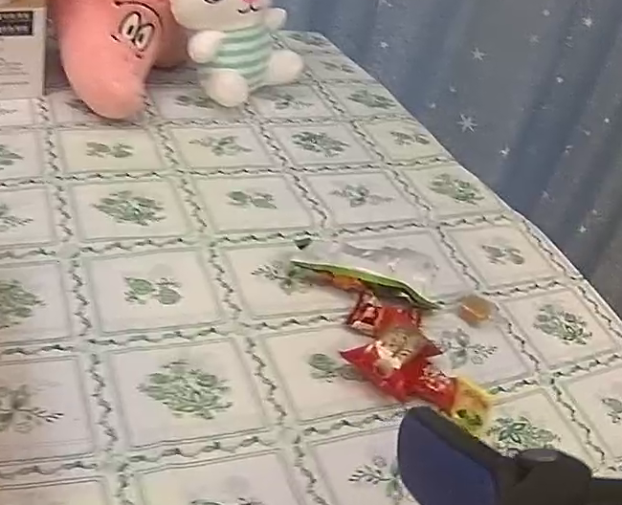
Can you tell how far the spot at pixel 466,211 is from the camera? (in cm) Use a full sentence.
In this image, the depth of the spot at pixel 466,211 is roughly 63.9 cm.

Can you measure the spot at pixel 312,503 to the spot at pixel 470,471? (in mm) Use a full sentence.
Taking depth into account, the spot at pixel 312,503 and the spot at pixel 470,471 are 284 mm apart.

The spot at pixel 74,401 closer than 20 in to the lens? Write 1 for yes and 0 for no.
1

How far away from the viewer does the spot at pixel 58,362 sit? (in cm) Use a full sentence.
The distance between the lens and the spot at pixel 58,362 is 40.6 cm.

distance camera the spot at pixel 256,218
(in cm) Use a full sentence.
Measured from the camera, the spot at pixel 256,218 is 56.1 cm away.

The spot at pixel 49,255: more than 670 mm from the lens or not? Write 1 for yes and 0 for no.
0

